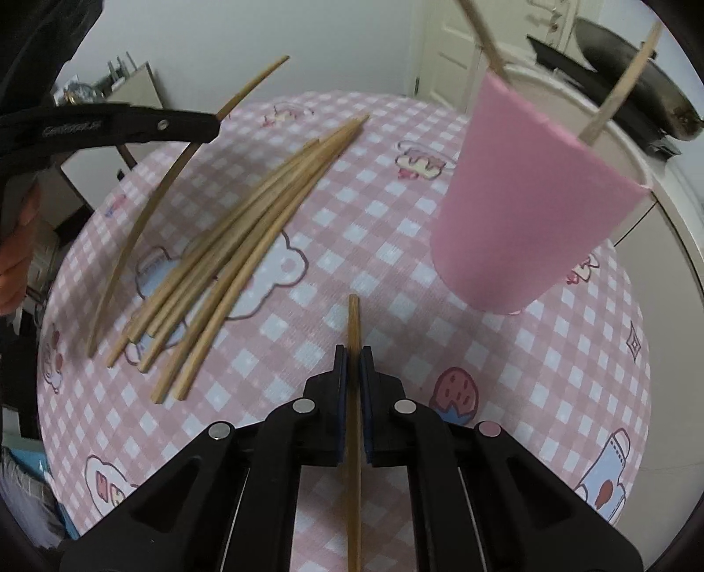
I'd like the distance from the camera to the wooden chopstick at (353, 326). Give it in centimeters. 13.1 centimetres
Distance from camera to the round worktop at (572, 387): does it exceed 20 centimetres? no
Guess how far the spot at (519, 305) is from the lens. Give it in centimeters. 12.8 centimetres
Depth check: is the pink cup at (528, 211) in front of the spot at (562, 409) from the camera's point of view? yes
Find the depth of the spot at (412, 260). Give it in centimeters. 15.4 centimetres
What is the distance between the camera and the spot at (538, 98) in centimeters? 8.3 centimetres
